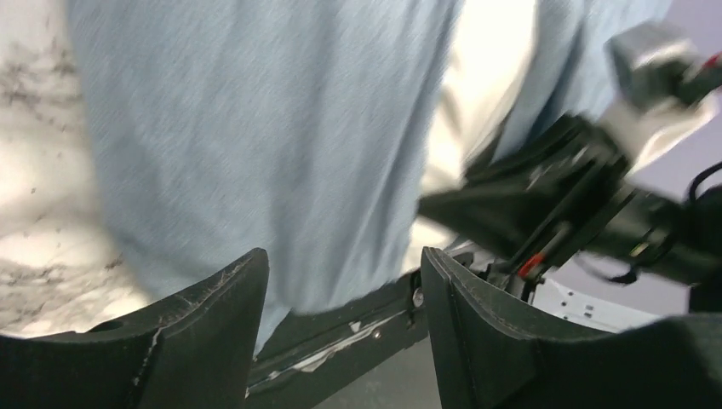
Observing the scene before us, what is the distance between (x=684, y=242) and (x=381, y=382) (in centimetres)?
39.6

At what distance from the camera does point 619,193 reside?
21.3 centimetres

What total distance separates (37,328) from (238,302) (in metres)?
0.207

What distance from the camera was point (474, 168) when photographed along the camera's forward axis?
256 millimetres

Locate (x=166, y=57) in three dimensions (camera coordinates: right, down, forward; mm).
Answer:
(-92, -70, 170)

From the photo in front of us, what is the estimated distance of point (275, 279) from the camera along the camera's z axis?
27.0 centimetres

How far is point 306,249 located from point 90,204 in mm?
143

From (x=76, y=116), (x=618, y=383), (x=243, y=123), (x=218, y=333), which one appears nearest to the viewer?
(x=618, y=383)

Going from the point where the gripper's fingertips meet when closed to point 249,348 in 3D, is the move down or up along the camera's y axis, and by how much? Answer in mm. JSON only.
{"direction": "down", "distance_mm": 27}

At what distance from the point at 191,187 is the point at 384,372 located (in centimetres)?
40.8

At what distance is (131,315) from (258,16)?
0.144m

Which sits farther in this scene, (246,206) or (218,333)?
(246,206)

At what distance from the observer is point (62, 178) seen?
0.225 meters

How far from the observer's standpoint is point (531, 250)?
0.246 meters

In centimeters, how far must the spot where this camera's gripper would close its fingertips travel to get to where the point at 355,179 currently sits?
8.4

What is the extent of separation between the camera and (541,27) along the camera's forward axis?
220 millimetres

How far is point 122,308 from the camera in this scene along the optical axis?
259 millimetres

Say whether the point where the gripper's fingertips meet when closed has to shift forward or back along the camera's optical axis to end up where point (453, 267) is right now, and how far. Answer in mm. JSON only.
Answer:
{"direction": "back", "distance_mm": 32}

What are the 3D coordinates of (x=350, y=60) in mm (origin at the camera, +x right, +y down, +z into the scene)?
(-7, -75, 187)

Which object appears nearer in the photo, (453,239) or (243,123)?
(243,123)

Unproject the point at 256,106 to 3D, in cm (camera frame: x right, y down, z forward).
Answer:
(-5.6, -5.2, 18.9)

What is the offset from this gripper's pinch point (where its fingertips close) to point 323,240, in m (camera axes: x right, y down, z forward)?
(-0.020, 0.003, 0.099)

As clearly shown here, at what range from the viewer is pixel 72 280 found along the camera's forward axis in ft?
0.772

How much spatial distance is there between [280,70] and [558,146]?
0.576ft

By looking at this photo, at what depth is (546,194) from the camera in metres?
0.237

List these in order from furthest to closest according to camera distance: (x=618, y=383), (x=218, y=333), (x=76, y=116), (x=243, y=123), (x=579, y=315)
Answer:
1. (x=579, y=315)
2. (x=76, y=116)
3. (x=243, y=123)
4. (x=218, y=333)
5. (x=618, y=383)
